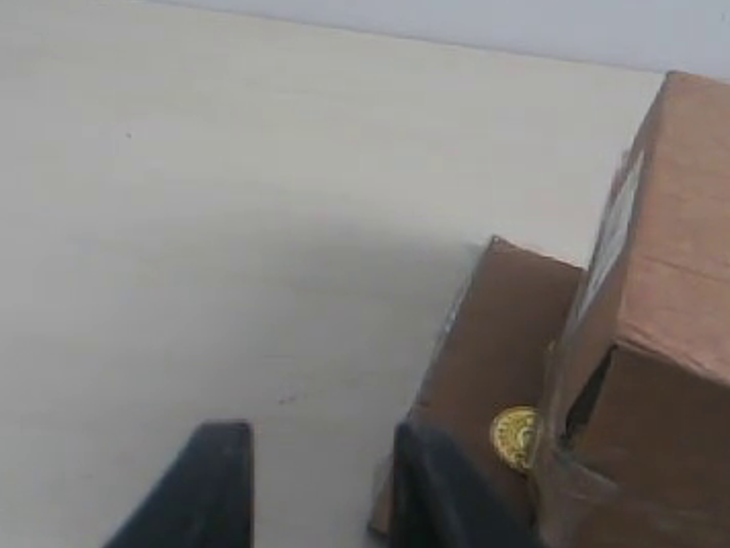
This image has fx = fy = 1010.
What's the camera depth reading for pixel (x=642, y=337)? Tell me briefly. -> Its depth is about 10.2 in.
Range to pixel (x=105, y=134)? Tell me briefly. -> It's about 20.5 in away.
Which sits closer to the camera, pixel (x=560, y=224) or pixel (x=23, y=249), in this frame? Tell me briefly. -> Pixel (x=23, y=249) is in front.
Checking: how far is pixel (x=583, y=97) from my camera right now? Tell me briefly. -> Pixel (x=583, y=97) sits about 24.9 in away.
